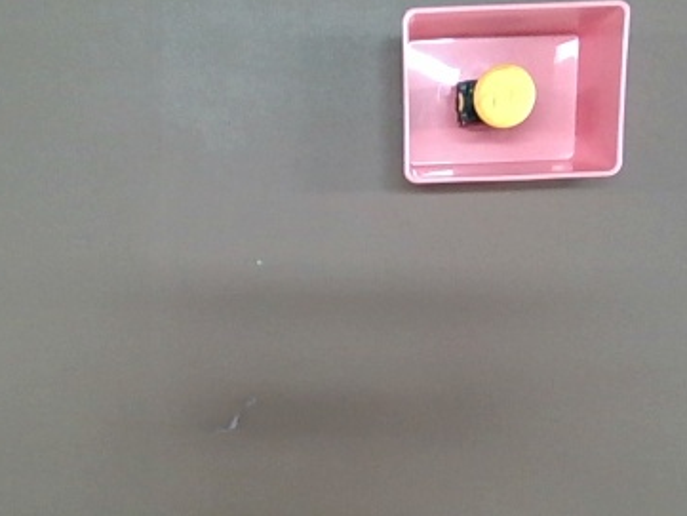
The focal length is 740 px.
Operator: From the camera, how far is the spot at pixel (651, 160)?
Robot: 57.2 cm
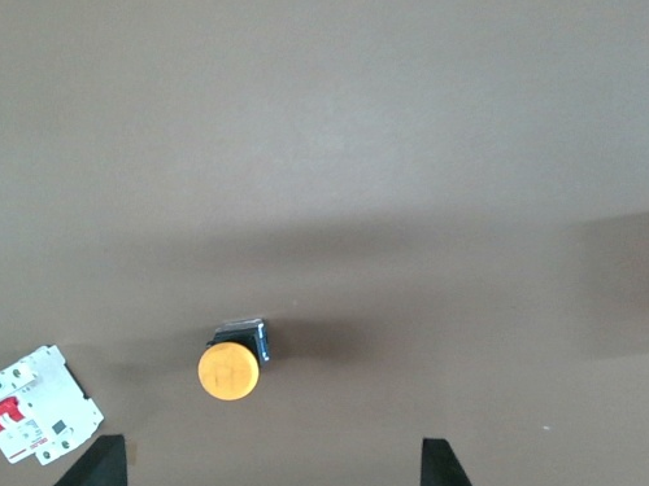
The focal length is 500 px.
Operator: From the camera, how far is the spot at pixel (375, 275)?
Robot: 38.9 cm
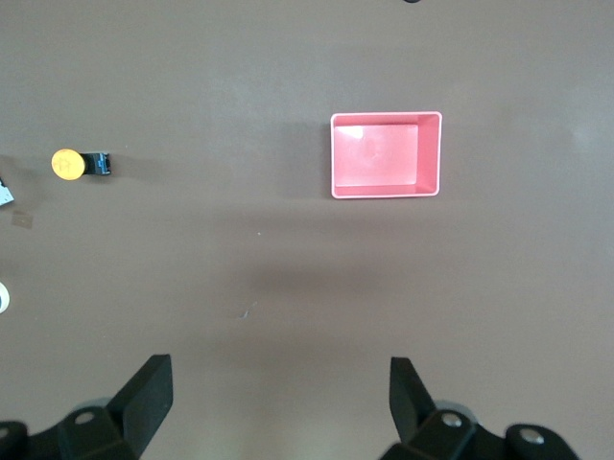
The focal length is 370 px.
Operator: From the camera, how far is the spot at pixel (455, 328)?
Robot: 61.1 cm
